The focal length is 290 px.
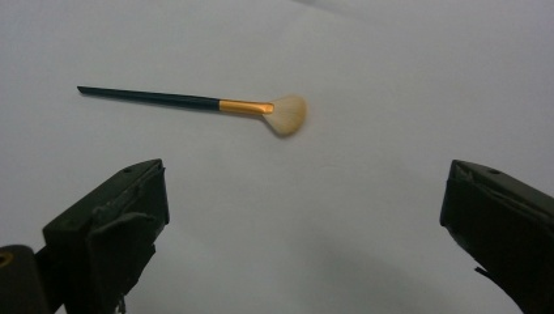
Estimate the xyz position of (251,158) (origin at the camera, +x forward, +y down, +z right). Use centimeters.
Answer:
(17.2, 0.1, -1.5)

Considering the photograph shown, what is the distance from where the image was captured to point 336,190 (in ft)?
0.522

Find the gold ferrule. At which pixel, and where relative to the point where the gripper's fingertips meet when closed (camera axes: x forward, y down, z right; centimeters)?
(246, 106), offset (7.1, -3.9, -2.8)

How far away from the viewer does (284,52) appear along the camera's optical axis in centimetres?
21.6

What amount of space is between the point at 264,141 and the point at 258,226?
53mm

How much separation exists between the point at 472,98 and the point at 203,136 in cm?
17.7

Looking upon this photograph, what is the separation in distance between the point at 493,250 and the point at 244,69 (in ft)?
0.593

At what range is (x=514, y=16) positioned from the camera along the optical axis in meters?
0.223

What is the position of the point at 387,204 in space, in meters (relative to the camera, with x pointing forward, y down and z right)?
(0.154, 0.026, 0.060)

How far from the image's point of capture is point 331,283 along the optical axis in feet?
0.449

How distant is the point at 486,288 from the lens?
0.435 ft

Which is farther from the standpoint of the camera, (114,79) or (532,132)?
(114,79)

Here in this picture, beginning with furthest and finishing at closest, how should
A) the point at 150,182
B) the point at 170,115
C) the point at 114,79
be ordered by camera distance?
the point at 114,79 > the point at 170,115 > the point at 150,182

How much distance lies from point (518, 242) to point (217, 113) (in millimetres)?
164

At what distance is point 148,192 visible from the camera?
0.261 ft

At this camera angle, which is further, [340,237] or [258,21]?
[258,21]

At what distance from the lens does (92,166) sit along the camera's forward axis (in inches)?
6.96

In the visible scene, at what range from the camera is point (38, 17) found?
25.7 centimetres
